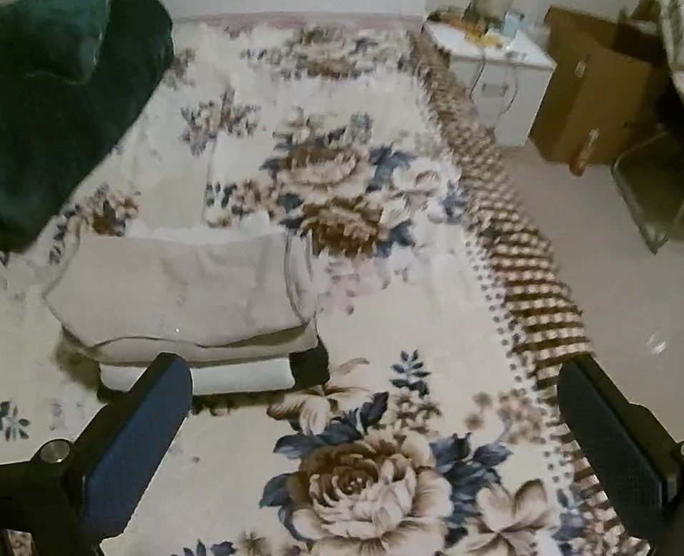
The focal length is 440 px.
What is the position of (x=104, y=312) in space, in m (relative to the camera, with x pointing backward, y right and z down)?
(-0.462, -0.280, 0.047)

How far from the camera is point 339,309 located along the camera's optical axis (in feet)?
1.97

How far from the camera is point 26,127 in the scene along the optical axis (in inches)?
24.83

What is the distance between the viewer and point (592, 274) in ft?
4.14

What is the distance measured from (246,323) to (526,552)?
0.43 metres

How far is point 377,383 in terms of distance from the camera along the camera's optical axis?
1.779 ft

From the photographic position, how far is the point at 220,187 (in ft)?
2.36

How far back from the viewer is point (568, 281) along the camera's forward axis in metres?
1.24

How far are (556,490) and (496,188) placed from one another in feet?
1.77

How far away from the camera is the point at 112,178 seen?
0.72 meters

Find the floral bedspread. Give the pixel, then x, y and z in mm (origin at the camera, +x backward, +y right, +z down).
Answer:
[377, 473], at (-477, 38, 230)

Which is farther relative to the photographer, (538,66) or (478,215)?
(538,66)

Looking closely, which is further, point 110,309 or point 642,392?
point 642,392

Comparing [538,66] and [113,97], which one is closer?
[113,97]

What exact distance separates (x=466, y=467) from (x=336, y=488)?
0.509 ft

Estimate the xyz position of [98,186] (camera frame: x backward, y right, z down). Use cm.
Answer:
(-70.3, -45.0, -15.5)

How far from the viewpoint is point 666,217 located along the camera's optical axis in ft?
4.61

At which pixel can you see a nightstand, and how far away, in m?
[490,66], 1.185 m

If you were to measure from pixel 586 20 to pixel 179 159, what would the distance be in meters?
1.58
